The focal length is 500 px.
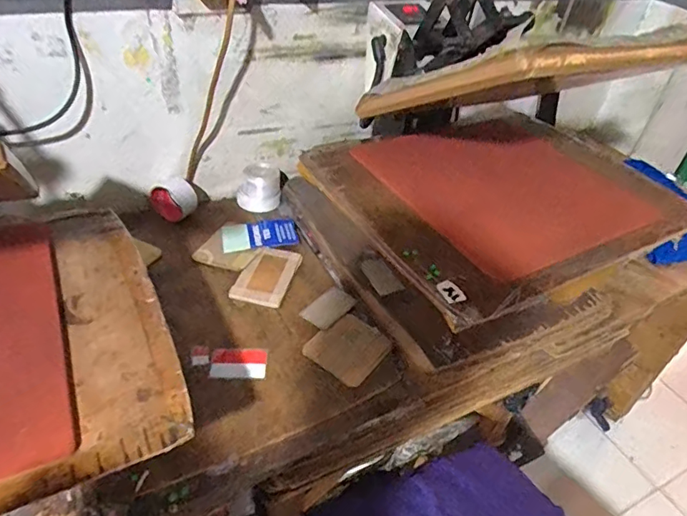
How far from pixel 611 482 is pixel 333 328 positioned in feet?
4.30

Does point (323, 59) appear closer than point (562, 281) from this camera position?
No

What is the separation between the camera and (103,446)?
0.48 metres

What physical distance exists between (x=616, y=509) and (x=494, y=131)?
125.6cm

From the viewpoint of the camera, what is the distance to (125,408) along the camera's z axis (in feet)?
1.68

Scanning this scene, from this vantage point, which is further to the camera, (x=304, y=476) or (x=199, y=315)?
(x=199, y=315)

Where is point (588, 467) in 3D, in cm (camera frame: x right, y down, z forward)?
(80.1, 68.4, 161.9)

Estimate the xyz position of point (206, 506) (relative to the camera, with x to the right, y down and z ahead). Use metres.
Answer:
(-0.169, 0.306, 0.610)

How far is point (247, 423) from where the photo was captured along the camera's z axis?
2.238ft

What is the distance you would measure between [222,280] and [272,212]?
0.24 m

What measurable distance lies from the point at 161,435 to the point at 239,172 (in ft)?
2.25

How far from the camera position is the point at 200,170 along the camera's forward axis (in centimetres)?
102.6

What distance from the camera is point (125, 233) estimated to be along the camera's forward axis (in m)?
0.73

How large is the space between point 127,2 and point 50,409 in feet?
2.06

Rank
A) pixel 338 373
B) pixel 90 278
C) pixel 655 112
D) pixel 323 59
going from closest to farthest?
pixel 90 278 < pixel 338 373 < pixel 323 59 < pixel 655 112

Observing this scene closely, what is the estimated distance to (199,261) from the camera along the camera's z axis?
3.041ft

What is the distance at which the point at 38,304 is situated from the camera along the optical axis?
0.59m

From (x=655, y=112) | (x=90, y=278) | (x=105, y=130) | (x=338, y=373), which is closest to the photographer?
(x=90, y=278)

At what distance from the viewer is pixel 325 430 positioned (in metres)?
0.69

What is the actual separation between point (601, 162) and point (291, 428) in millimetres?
786

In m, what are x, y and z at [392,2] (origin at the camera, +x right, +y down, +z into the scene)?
(0.100, -0.520, 1.011)

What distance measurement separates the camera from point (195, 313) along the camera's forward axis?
2.700ft

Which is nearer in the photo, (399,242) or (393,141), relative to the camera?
(399,242)
